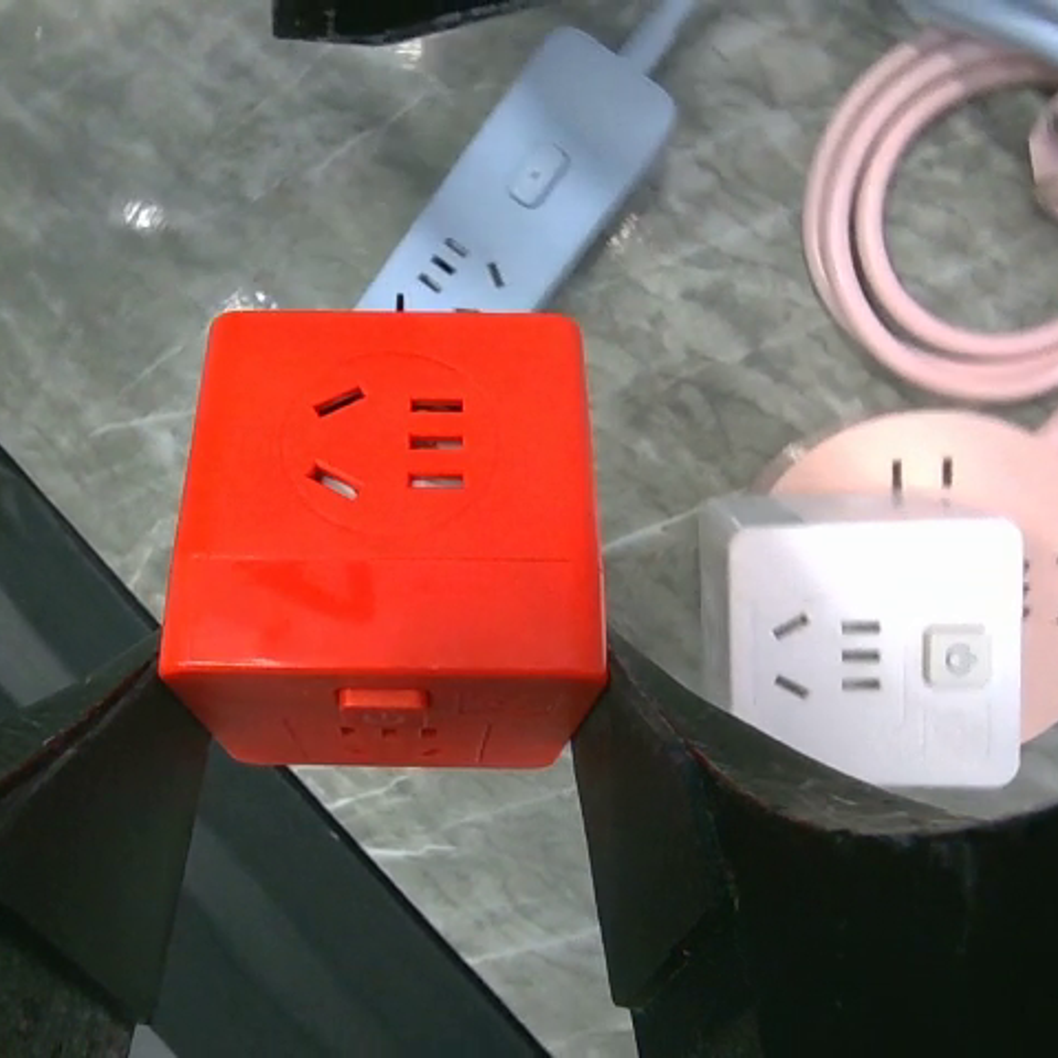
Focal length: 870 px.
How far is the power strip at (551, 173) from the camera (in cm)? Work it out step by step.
Real size ≈ 4.6 cm
Endpoints: (483, 124), (611, 217)
Size in the image = √((611 - 483)² + (217 - 124)²) = 158 px
Depth = focal length × real size / size in the image = 870 × 4.6 / 158 = 25.3 cm
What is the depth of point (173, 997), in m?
0.33
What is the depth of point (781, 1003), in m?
0.06
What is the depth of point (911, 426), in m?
0.23
